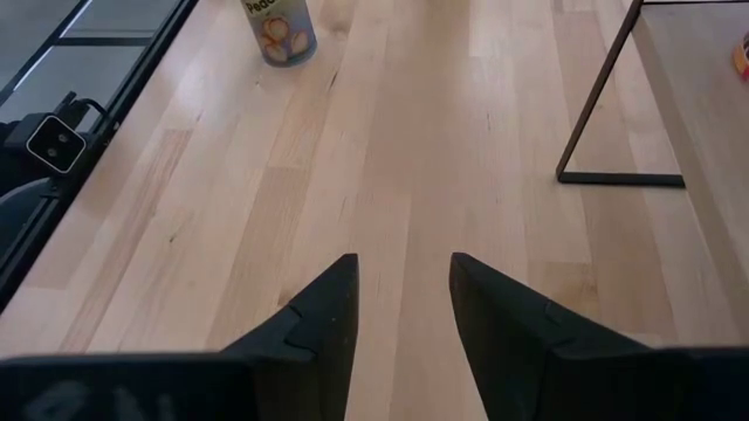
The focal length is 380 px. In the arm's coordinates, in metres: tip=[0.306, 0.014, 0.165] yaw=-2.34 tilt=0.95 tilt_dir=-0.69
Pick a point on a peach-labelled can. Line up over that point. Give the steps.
Peach-labelled can: at (281, 29)
Where the gripper would land: (416, 381)
Offset right in the image ≈ -0.124 m
Offset up in the image ≈ 0.337 m
Image right, in the arm's axes = (cos(yaw), sin(yaw)) = (cos(-2.34), sin(-2.34)) = (-0.696, -0.718)
Image up, in the arm's axes = (-sin(yaw), cos(yaw)) = (0.718, -0.696)
Move = offset right × image right + offset up × image up = -0.124 × (-0.696, -0.718) + 0.337 × (0.718, -0.696) = (0.328, -0.146) m
Target = tip + move = (0.306, 0.014) + (0.328, -0.146) = (0.634, -0.132) m
Length of the move = √(0.328² + (-0.146)²) = 0.359 m
Lined up before the move (within 0.02 m)? 0.359 ≥ 0.02, so no
